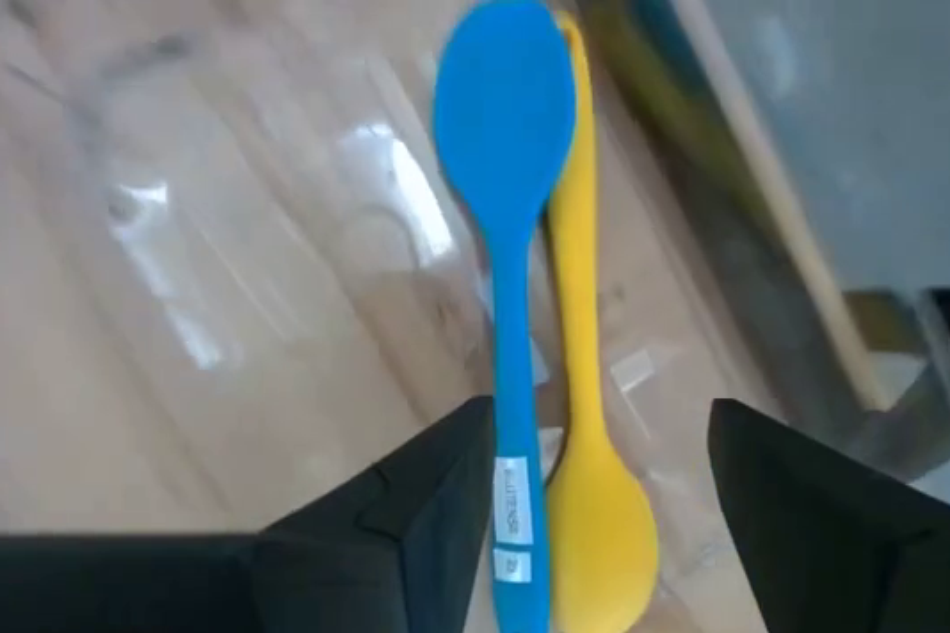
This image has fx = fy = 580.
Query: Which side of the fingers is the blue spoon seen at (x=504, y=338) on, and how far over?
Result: left by 1.0 inches
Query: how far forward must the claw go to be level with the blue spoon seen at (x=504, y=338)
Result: 2.6 inches
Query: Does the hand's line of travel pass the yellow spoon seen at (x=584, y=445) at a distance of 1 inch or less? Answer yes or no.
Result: no
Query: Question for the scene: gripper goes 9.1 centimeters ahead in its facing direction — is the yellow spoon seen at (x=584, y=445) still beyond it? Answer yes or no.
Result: no
